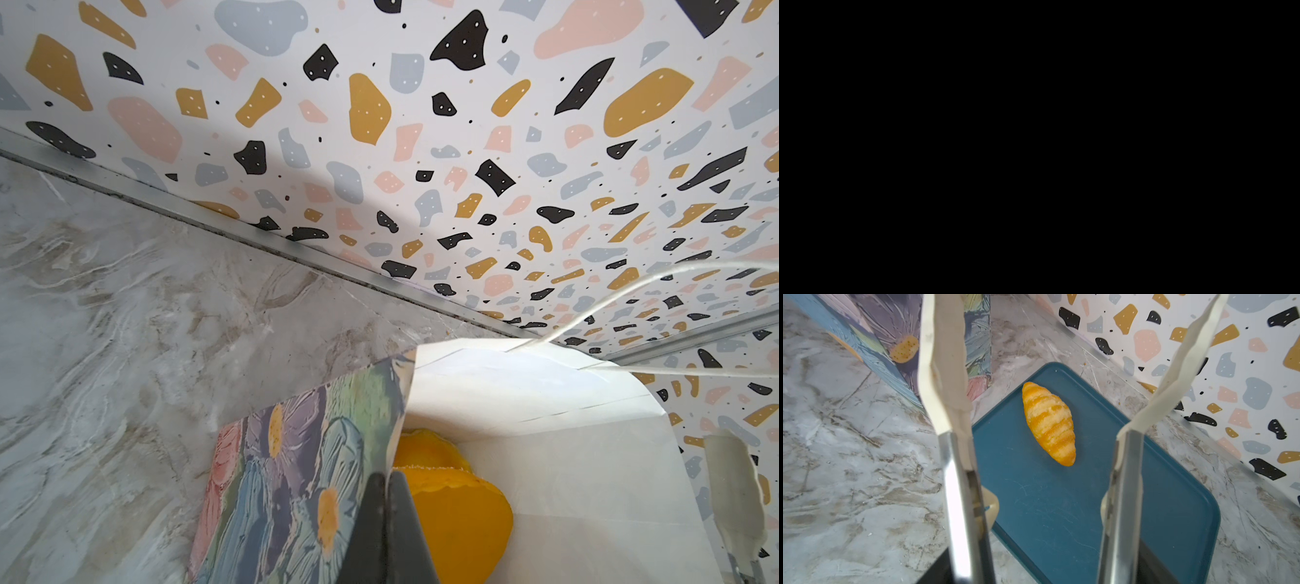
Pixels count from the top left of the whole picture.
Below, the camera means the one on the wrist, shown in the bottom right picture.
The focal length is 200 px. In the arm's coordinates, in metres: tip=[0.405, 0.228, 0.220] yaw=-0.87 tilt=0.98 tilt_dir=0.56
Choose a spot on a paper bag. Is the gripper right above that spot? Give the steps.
Paper bag: pixel (886, 298)
Spot straight below the gripper: (1013, 534)
Gap right in the picture ~ -0.114 m
Gap up in the picture ~ 0.141 m
Picture right, in the arm's axes = (cos(yaw), sin(yaw)) = (cos(-0.87), sin(-0.87)) = (0.645, -0.764)
Picture up, in the arm's axes = (-sin(yaw), cos(yaw)) = (0.764, 0.645)
Move = gap right * picture right + gap up * picture up = -0.114 * (0.645, -0.764) + 0.141 * (0.764, 0.645) = (0.034, 0.178) m
New position = tip + move = (0.405, 0.228) + (0.034, 0.178) = (0.439, 0.406) m
Distance to move = sqrt(0.034**2 + 0.178**2) = 0.181 m
Lined up (within 0.02 m)? 0.181 >= 0.02, so no
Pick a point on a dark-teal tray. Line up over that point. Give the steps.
Dark-teal tray: pixel (1074, 518)
Spot straight below the gripper: (1013, 534)
Gap right in the picture ~ 0.084 m
Gap up in the picture ~ 0.016 m
Picture right, in the arm's axes = (cos(yaw), sin(yaw)) = (cos(-0.87), sin(-0.87)) = (0.645, -0.764)
Picture up, in the arm's axes = (-sin(yaw), cos(yaw)) = (0.764, 0.645)
Move = gap right * picture right + gap up * picture up = 0.084 * (0.645, -0.764) + 0.016 * (0.764, 0.645) = (0.066, -0.054) m
New position = tip + move = (0.405, 0.228) + (0.066, -0.054) = (0.471, 0.174) m
Distance to move = sqrt(0.066**2 + (-0.054)**2) = 0.085 m
Lined up already (within 0.02 m)? 0.085 >= 0.02, so no
